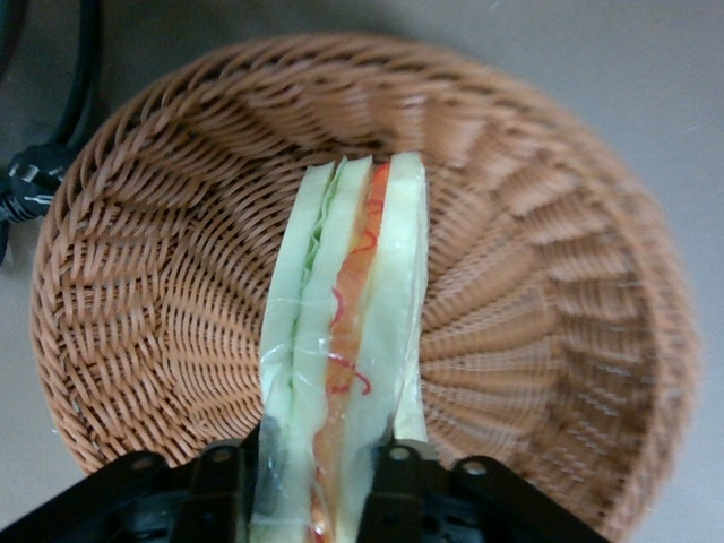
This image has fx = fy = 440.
If I'm looking through this camera, how far away is point x=532, y=480, in millimetres? Tell me briefly.
It's about 229 mm away.
Where along the depth axis is point x=311, y=456, counting from the camera, in millimetres? Tell me briefly.
That's 129 mm.
For point x=227, y=441 and point x=577, y=252, whose distance to the camera is larger? Tell me briefly.
Point x=577, y=252 is further away.
For this image, determine the depth of point x=282, y=518. (Unit: millimetres) Tell me briefly.
About 123 mm.
Camera-to-point x=355, y=184 range, in millimetres? Tell me briefly.
Looks like 169 mm.
How far from the camera would you say point x=310, y=93 is, in millimetres? Tell me briefly.
That's 164 mm.
How distant is point x=227, y=441 from point x=355, y=184, in millimetres? Tell me briefly.
Just about 100 mm.
